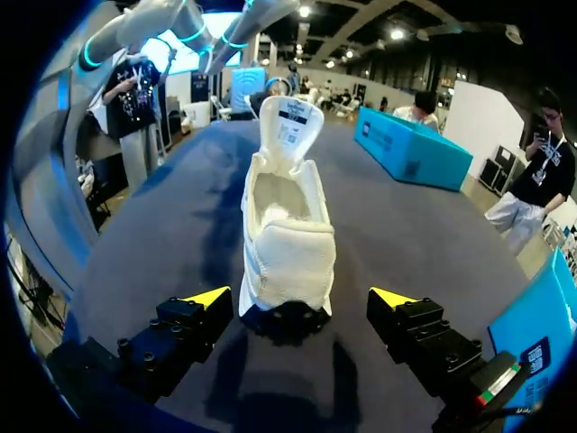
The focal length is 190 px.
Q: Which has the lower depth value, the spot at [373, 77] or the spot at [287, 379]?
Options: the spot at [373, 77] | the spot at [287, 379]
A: the spot at [287, 379]
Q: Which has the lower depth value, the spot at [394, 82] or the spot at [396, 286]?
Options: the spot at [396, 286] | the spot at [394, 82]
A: the spot at [396, 286]
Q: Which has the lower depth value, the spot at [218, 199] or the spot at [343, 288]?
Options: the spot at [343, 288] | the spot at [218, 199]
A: the spot at [343, 288]
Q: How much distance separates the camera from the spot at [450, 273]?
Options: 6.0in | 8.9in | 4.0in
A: 8.9in
